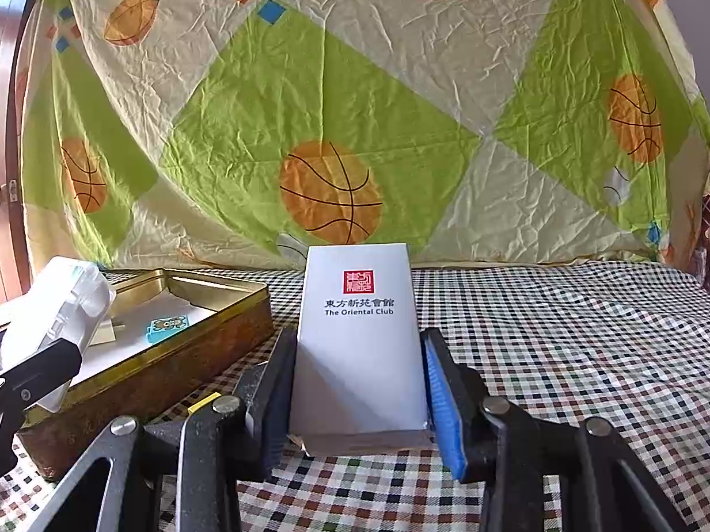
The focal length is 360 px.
- range to the white box @ [359, 377]: 10 centimetres.
- width of the white box @ [359, 377] in scene: 4 centimetres.
